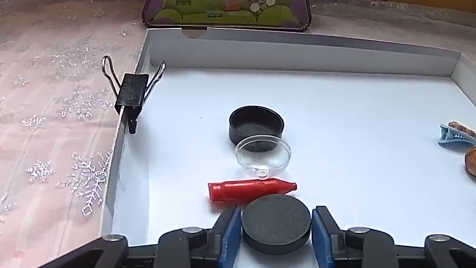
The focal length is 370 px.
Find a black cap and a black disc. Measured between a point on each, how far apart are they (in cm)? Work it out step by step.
Black cap: pixel (257, 123), depth: about 22.7 cm
Black disc: pixel (275, 224), depth: about 16.1 cm
Difference in the image plane: about 4.7 cm
Depth difference = 22.7 - 16.1 = 6.6 cm
Straight-line distance = sqrt(difference in the image plane^2 + depth difference^2) = sqrt(4.7^2 + 6.6^2) = 8.1 cm
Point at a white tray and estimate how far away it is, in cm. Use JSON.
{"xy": [306, 52], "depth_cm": 30.6}
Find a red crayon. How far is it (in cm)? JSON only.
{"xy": [251, 190], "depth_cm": 18.4}
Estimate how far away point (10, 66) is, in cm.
26.0
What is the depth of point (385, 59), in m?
0.326
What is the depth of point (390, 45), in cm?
32.4
